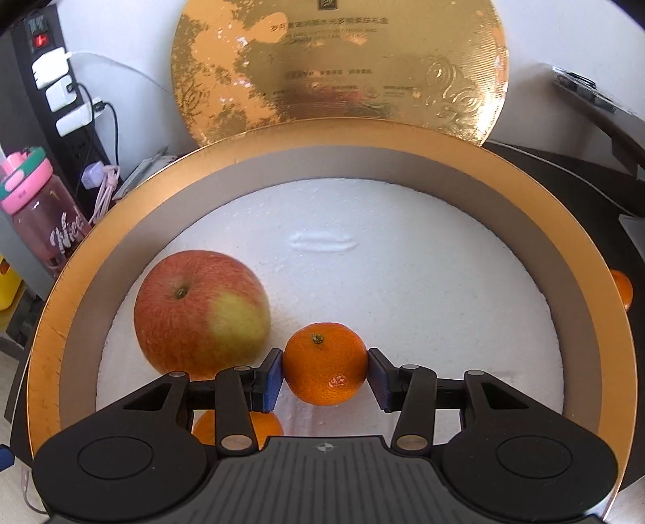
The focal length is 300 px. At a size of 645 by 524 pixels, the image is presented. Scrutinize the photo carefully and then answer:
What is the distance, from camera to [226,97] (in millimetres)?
261

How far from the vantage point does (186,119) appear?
277 mm

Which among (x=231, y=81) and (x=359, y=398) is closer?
(x=359, y=398)

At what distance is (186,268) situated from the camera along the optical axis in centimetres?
14.6

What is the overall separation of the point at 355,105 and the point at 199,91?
0.170 m

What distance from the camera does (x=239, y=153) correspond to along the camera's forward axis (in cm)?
25.3

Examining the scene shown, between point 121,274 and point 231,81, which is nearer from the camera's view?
point 121,274

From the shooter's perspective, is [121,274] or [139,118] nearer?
[121,274]

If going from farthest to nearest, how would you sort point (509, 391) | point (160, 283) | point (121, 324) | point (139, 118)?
point (139, 118)
point (121, 324)
point (160, 283)
point (509, 391)

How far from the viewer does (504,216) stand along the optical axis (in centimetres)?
20.8

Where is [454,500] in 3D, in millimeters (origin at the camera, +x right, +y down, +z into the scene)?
(22, 37, 38)

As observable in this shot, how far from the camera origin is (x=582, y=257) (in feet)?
0.452

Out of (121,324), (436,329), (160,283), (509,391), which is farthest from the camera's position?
(121,324)

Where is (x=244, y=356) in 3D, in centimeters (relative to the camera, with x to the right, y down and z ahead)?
(-4.2, 3.8, 15.0)

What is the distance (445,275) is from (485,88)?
0.651 feet

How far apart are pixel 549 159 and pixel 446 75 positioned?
0.863 feet

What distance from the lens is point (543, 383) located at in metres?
0.148

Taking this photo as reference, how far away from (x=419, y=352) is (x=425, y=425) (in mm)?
118

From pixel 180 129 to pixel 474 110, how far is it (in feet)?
1.362

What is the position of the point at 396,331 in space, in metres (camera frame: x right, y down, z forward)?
(0.045, 0.030, 0.186)

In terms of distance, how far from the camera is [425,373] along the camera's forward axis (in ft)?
0.300

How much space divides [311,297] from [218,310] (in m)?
0.082

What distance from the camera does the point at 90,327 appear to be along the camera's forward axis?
0.603ft
